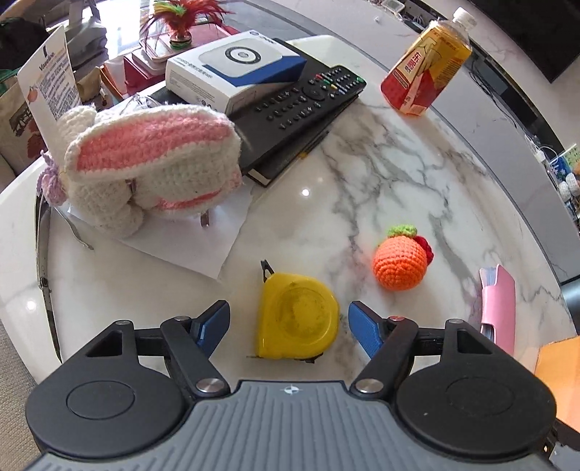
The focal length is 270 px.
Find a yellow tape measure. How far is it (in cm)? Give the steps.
Position in the image: (297, 321)
Opposite edges: (295, 359), (301, 275)
Size in the image = √((301 − 295)² + (359 − 275)²) = 84 px
Real size ≈ 5.0 cm
Distance = focal length × real size ÷ size in the image = 270 × 5.0 ÷ 84 = 16.1 cm
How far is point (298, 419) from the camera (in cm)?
5.0
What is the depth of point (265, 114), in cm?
19.5
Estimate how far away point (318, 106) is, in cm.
21.7
